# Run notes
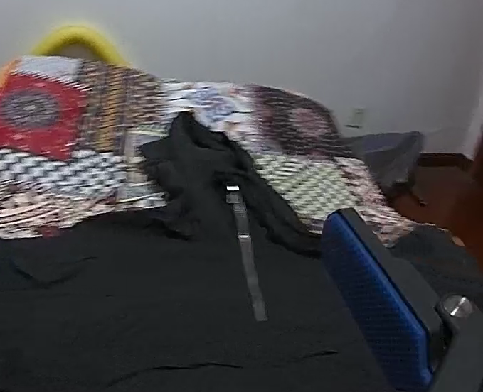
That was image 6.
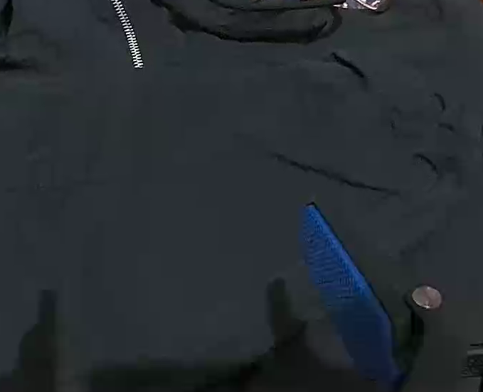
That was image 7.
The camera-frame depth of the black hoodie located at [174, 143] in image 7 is 0.250 metres.
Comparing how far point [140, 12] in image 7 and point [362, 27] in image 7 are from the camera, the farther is point [362, 27] in image 7.
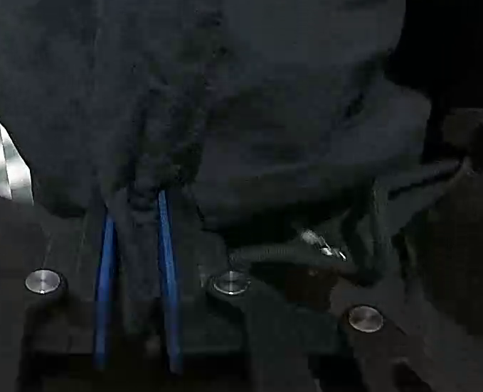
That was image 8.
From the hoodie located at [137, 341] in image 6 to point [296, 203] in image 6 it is 0.440 metres.
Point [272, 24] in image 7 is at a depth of 0.318 metres.
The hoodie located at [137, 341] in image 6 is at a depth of 0.389 metres.
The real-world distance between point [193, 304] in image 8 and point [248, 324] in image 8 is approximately 0.012 metres.
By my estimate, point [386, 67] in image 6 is 1.915 metres from the camera.
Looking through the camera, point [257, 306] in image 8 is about 0.079 metres away.
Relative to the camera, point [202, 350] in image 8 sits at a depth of 0.071 metres.
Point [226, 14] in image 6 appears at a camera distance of 1.581 metres.
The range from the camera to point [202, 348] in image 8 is 0.071 metres.
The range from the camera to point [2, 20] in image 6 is 1.352 metres.
